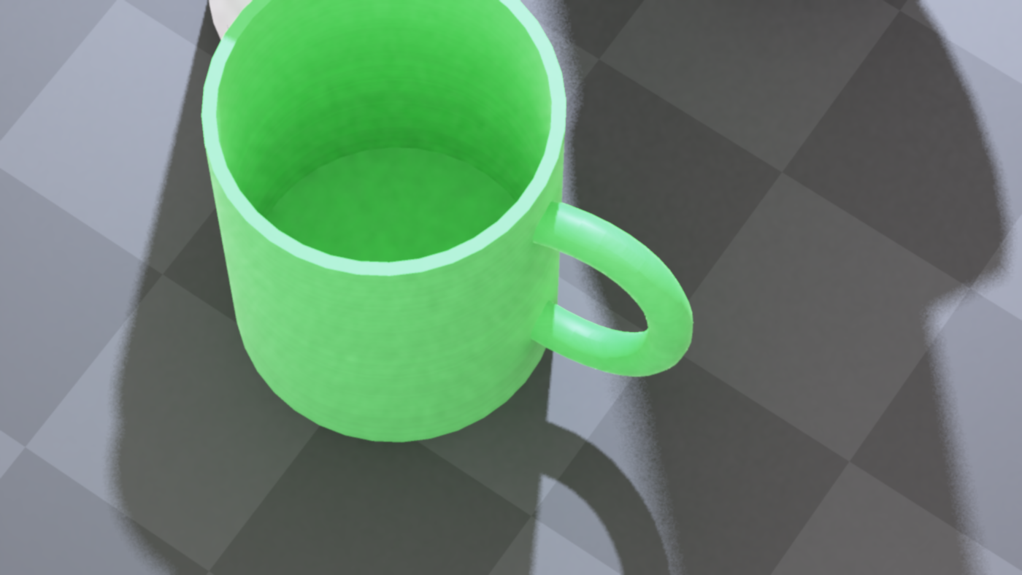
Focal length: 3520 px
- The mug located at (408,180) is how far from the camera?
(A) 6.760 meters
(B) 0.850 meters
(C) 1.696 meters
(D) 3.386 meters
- B
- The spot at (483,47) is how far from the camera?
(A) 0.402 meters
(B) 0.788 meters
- B
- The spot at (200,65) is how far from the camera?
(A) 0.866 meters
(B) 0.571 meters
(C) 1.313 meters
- A
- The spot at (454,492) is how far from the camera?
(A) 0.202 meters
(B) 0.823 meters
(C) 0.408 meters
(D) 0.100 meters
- B
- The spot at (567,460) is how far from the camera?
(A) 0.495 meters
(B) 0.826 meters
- B
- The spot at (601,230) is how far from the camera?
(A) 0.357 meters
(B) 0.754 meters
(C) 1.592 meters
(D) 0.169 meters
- B
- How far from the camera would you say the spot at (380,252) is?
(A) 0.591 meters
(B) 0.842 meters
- B
